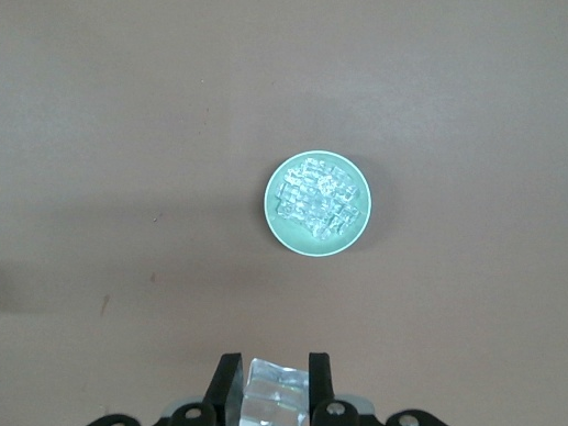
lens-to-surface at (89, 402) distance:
660 mm
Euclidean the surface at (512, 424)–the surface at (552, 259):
262 mm
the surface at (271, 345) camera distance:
625 mm
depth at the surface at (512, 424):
620 mm
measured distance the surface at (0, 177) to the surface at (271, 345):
454 mm
